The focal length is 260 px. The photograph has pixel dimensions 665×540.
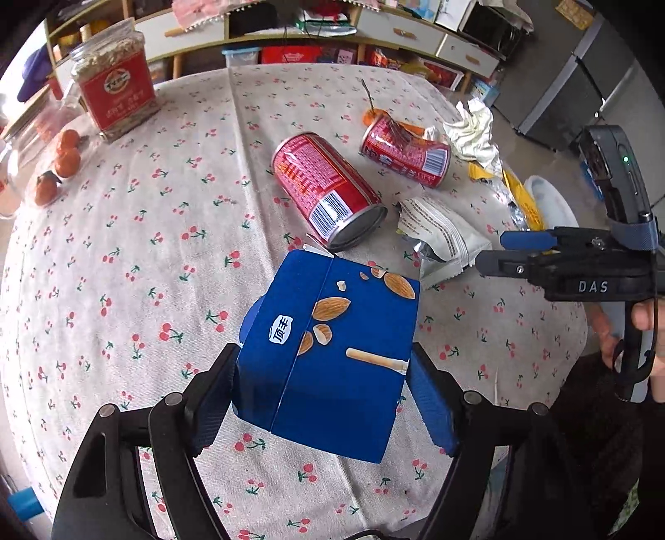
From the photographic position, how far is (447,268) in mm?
187

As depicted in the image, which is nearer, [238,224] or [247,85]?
[238,224]

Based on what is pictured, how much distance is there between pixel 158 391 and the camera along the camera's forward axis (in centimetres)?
12.9

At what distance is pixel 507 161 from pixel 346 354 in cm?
132.9

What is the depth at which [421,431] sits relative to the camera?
0.149 m

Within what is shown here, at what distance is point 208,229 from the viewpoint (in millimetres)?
176

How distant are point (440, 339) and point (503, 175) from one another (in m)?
0.241

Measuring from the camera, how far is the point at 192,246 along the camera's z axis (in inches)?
6.65

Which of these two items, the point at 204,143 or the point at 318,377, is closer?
the point at 318,377

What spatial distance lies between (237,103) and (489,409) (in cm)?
34.7

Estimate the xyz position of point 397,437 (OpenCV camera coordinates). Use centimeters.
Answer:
(4.9, 10.7, 14.5)

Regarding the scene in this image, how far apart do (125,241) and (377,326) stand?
0.201 m

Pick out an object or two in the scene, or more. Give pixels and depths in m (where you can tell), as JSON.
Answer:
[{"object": "white bin", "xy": [548, 204]}, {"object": "red-labelled jar", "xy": [116, 91]}, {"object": "cherry-print tablecloth", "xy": [145, 270], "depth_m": 0.156}, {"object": "blue snack box", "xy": [332, 353], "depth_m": 0.098}]

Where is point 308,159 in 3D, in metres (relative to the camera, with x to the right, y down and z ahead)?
(-0.011, -0.083, 0.161)

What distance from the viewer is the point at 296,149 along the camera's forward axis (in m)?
0.165

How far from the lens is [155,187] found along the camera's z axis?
0.182 m

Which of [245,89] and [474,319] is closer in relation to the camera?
[474,319]

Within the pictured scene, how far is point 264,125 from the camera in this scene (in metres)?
0.232
